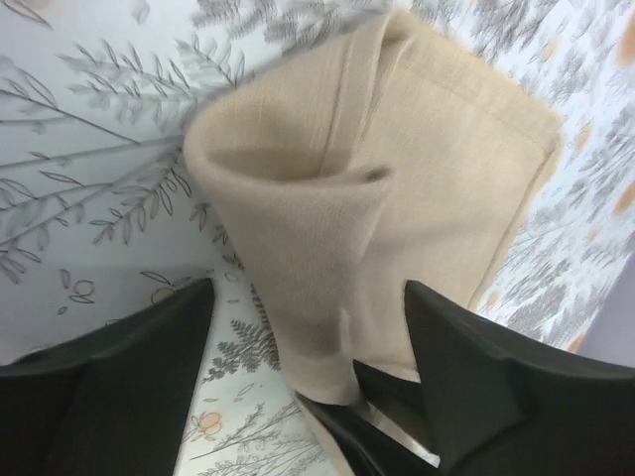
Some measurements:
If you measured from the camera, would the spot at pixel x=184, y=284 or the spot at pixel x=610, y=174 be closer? The spot at pixel x=184, y=284 is nearer the lens.
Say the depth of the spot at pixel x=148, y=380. Depth: 3.6 inches.
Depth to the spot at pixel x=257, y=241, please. It's 4.9 inches away.
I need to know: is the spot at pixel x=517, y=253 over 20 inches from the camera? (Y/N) N
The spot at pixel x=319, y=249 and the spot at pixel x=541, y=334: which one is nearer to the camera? The nearer one is the spot at pixel x=319, y=249.
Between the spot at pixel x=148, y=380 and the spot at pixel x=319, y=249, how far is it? About 2.5 inches, straight-line.
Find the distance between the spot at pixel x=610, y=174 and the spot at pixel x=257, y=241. I'd say 13.2 inches.
